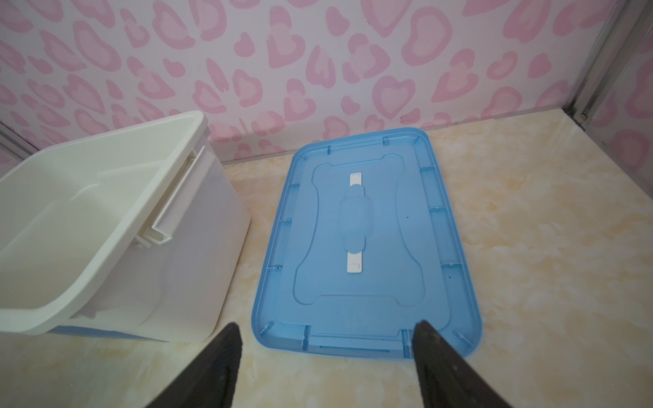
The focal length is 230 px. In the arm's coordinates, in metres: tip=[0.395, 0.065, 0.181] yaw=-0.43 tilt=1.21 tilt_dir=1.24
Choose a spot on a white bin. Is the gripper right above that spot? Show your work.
White bin: pixel (126, 217)
Spot straight below the gripper: (370, 384)
Error right in the image ≈ -0.158 m
Error up in the image ≈ 0.089 m
Image right, in the arm's axes = (cos(yaw), sin(yaw)) = (cos(-0.43), sin(-0.43)) = (0.909, -0.417)
Image up, in the arm's axes = (-sin(yaw), cos(yaw)) = (0.417, 0.909)
Move = error right × image right + error up × image up = -0.158 × (0.909, -0.417) + 0.089 × (0.417, 0.909) = (-0.107, 0.147) m
Target = tip + move = (0.395, 0.065) + (-0.107, 0.147) = (0.288, 0.212) m
Distance to move = √((-0.107)² + 0.147²) = 0.182 m
Lined up (within 0.02 m)? 0.182 ≥ 0.02, so no
